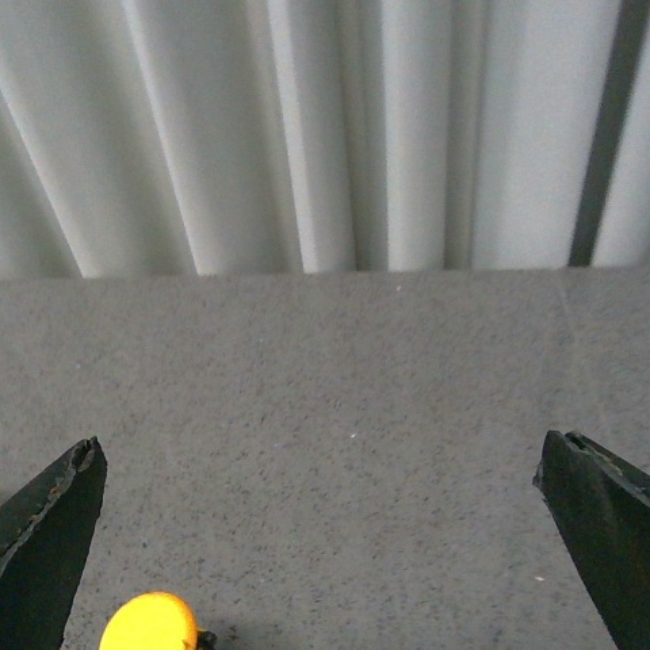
Side of the yellow cap at <155, 622> the gripper is on (as seen in the image): right
Gripper direction (vertical, image) to get away from the yellow cap at <155, 622>: up.
